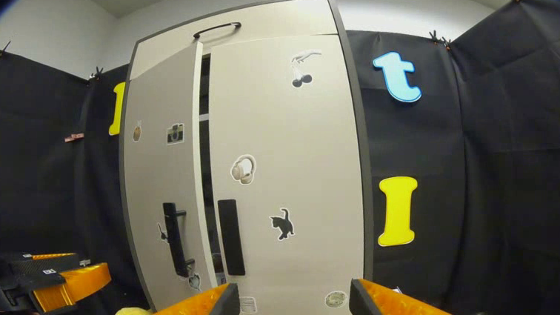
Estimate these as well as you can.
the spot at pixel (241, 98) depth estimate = 43.3 cm
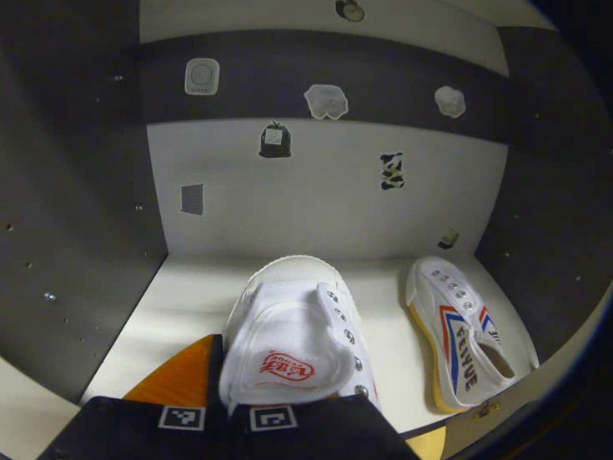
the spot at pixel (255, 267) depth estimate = 34.7 cm
